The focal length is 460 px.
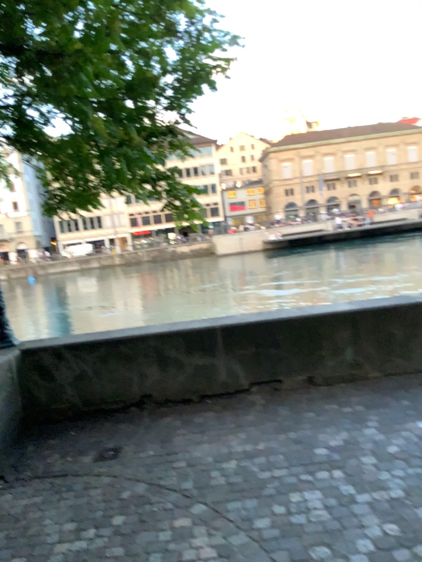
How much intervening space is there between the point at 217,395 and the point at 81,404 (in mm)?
1341

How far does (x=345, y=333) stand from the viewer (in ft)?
14.3

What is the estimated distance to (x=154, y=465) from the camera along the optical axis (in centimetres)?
335

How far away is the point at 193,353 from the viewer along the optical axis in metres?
4.44

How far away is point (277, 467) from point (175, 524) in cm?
79

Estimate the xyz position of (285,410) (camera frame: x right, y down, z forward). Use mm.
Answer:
(654, 1174, 4012)

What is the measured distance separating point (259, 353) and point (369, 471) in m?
1.72

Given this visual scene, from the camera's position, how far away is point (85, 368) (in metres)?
4.49

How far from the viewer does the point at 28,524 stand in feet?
9.22

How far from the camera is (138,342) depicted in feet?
14.6

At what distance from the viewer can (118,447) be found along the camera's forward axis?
12.3 ft

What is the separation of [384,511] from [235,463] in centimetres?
107

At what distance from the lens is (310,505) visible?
2.58m

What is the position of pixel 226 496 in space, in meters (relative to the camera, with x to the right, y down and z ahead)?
(0.10, 1.33, 2.80)

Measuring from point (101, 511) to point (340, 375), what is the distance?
252 centimetres

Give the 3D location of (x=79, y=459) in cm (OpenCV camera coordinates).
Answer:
(-104, 146, 367)

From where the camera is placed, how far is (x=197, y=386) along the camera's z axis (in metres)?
4.48
